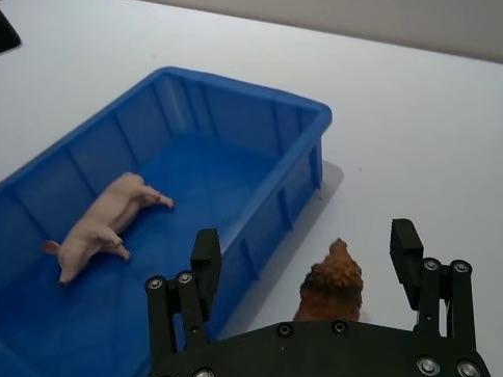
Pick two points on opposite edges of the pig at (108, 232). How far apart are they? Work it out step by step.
Actual size ≈ 4.6 cm
Opposite edges: (88, 209), (129, 256)
Size in the image = √((129 - 88)² + (256 - 209)²) = 62 px
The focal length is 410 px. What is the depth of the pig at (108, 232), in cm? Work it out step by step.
Depth = focal length · actual size / size in the image = 410 · 4.6 / 62 = 30.4 cm
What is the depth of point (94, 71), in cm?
53.4
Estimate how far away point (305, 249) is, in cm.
30.3
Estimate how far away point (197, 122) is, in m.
0.395
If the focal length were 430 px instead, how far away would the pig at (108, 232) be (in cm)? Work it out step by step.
Depth = focal length · actual size / size in the image = 430 · 4.6 / 62 = 31.9 cm
